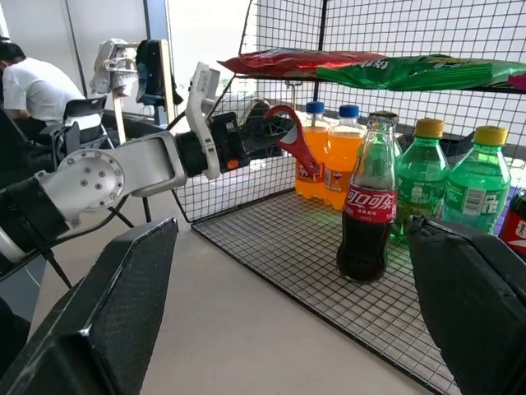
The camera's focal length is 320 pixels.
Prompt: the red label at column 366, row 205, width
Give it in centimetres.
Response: 3.2 centimetres.

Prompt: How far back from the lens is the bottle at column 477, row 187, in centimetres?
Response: 33.9 centimetres.

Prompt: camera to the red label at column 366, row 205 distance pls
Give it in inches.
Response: 12.6 inches.

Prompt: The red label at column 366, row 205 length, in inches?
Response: 1.9 inches.

